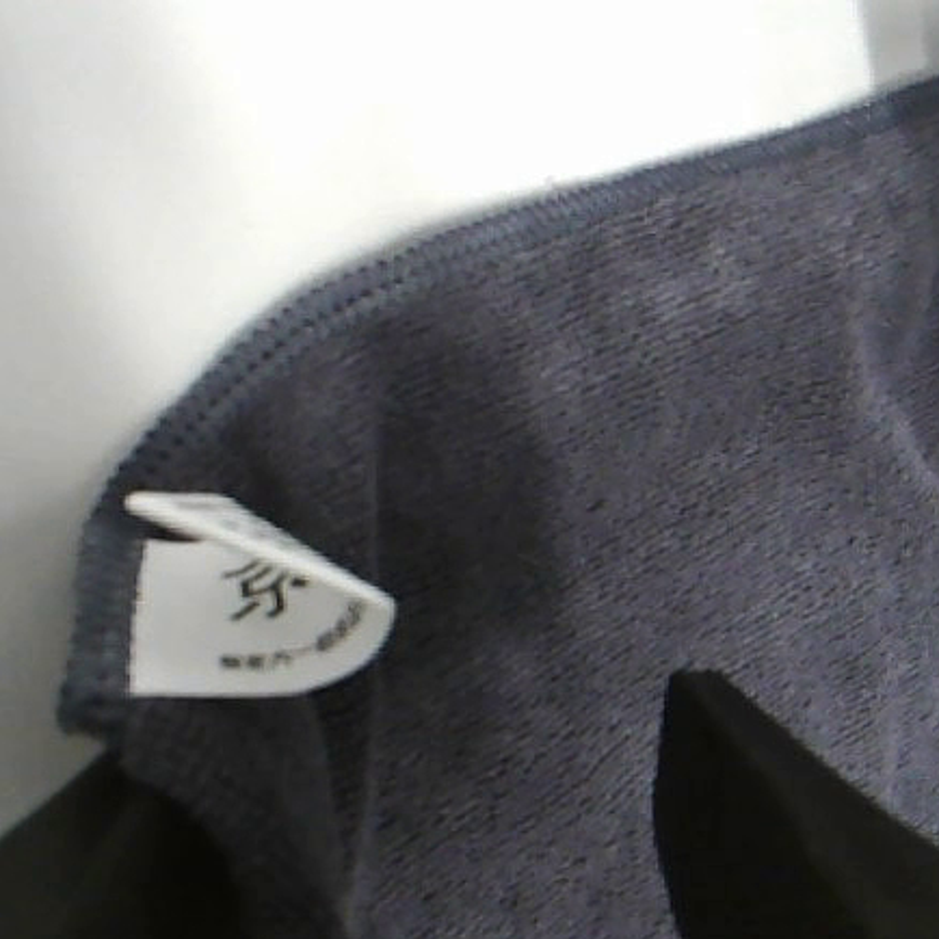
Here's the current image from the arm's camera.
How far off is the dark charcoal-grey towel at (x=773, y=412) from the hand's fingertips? Approximately 74 mm.
